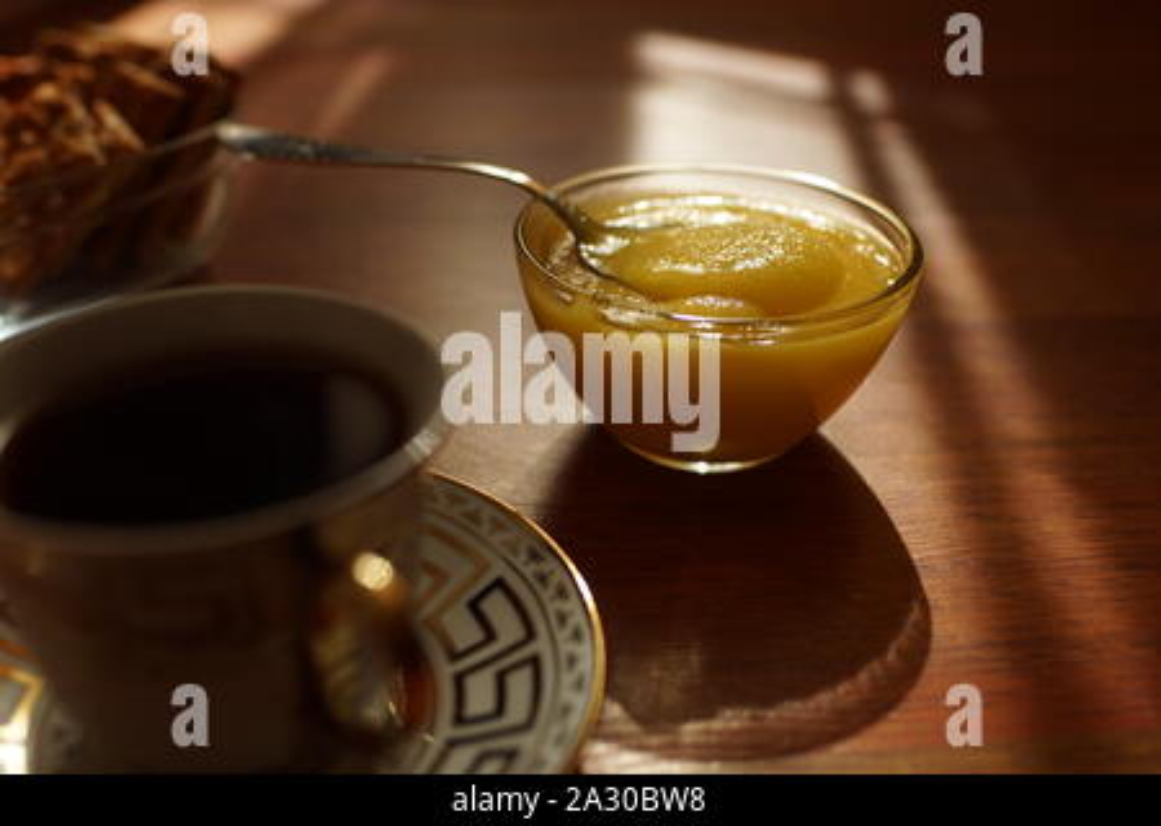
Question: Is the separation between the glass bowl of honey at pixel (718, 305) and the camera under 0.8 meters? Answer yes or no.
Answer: Yes.

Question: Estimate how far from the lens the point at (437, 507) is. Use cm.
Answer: 40.8 centimeters.

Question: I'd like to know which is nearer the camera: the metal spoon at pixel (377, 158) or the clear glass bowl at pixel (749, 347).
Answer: The clear glass bowl.

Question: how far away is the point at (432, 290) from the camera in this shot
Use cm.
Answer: 55.1 centimeters.

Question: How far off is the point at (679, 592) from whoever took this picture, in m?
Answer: 0.417 meters.

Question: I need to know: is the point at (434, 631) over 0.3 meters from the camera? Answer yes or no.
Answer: Yes.

